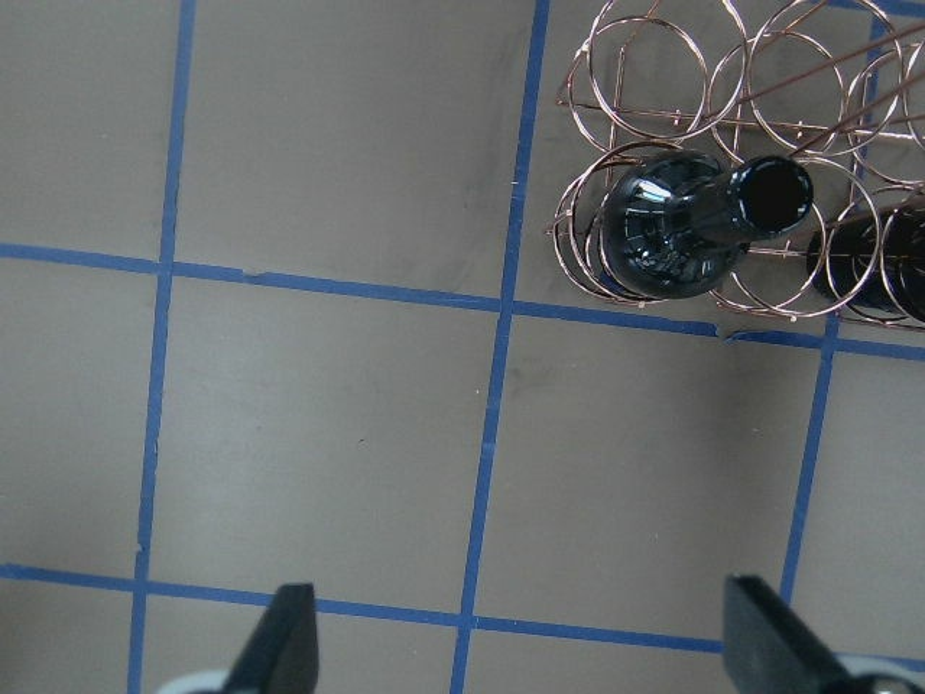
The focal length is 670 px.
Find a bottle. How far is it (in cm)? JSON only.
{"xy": [682, 217], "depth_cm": 28.3}
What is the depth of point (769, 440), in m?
0.494
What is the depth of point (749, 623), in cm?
13.2
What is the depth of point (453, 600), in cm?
50.3
